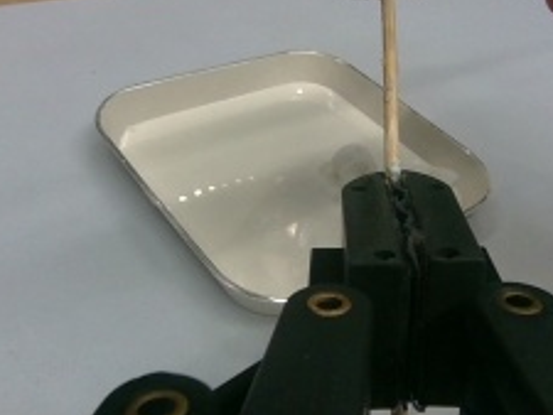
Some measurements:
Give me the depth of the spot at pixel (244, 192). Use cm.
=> ~25.1 centimetres
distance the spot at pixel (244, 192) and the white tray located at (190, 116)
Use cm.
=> ~6.4 centimetres
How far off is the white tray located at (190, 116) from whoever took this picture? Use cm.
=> ~28.9 centimetres
